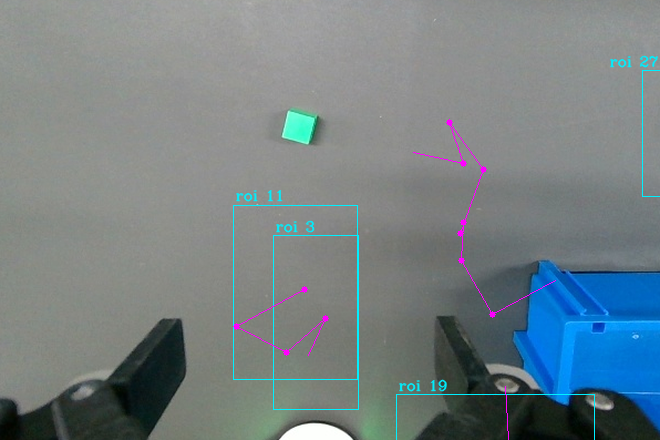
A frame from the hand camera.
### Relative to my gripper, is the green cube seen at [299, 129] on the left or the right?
Left

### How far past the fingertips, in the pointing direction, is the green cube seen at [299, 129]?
Approx. 40.0 centimetres

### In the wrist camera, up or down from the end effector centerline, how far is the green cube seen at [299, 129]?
Up: 9.7 centimetres

